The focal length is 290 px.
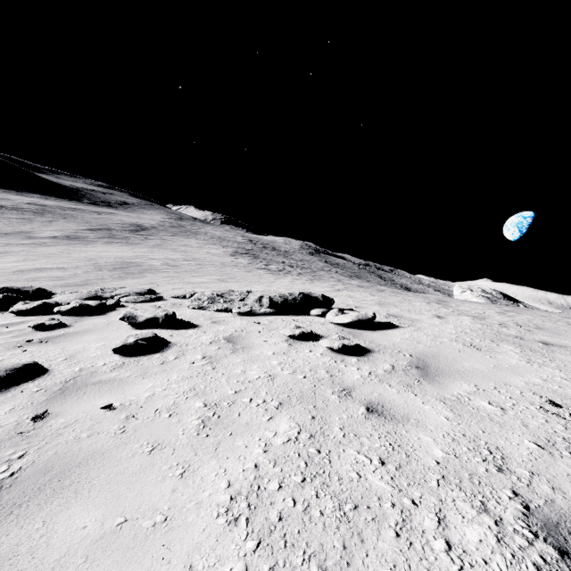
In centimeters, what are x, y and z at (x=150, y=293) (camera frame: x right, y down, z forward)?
(-446, 25, 943)

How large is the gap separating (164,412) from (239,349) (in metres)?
1.74

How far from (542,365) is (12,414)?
19.6 ft

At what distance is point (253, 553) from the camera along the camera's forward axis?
135cm

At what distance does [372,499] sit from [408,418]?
982 millimetres

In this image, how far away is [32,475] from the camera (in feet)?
6.14

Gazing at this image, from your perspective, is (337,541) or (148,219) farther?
(148,219)

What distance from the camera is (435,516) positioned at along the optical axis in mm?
1518

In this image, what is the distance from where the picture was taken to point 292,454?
201 centimetres

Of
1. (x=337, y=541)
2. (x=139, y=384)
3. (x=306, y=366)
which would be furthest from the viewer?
(x=306, y=366)

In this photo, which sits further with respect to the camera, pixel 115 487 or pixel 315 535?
pixel 115 487

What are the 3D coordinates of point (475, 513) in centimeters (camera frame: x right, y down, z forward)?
(102, 122, 153)

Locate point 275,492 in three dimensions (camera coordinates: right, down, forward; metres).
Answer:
(-0.06, 1.23, 1.69)

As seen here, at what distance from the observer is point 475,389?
3.02 meters

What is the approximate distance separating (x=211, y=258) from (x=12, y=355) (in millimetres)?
29194

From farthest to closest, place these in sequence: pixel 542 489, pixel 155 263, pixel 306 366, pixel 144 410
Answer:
1. pixel 155 263
2. pixel 306 366
3. pixel 144 410
4. pixel 542 489

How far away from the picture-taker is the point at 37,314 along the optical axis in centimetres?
688

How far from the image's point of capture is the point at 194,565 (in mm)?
1309

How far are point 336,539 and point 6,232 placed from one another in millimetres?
39370

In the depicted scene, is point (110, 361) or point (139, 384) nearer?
point (139, 384)

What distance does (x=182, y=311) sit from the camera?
709 centimetres

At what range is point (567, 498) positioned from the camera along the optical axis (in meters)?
1.64

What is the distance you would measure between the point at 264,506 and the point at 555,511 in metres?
1.58
